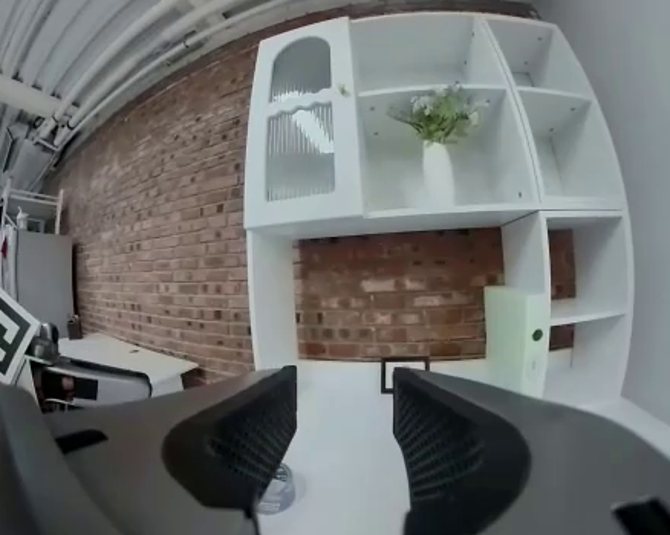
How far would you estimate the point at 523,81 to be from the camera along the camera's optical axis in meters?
0.562

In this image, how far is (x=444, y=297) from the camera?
75.8cm

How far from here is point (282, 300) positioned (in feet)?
2.382

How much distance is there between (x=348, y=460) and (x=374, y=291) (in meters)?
0.661

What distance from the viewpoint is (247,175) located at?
56.2cm

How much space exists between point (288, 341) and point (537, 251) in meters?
0.758

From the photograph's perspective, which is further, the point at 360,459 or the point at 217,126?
the point at 217,126

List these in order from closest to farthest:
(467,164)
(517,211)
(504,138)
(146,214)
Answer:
(517,211) < (504,138) < (467,164) < (146,214)

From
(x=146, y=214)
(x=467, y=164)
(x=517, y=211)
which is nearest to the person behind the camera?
(x=517, y=211)

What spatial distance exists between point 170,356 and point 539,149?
73.24 inches

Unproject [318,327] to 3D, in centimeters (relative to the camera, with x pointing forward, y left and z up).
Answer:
(87.0, 6.2, -23.2)

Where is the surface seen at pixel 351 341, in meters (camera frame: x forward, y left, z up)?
(0.840, -0.059, -0.277)

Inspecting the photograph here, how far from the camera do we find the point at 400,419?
92 millimetres

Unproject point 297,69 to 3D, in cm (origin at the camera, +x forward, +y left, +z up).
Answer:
(53.7, 11.3, 56.9)

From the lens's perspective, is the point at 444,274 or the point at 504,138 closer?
the point at 504,138

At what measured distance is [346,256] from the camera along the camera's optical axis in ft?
2.753

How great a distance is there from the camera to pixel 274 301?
2.228 ft

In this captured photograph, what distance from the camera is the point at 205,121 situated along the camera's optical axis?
1.027 m

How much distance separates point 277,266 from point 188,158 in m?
0.902

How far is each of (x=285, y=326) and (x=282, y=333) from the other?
1.14 inches

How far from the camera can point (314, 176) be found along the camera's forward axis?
1.710 ft

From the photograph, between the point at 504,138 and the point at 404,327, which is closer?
the point at 504,138

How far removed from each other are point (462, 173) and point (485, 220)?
0.712 ft
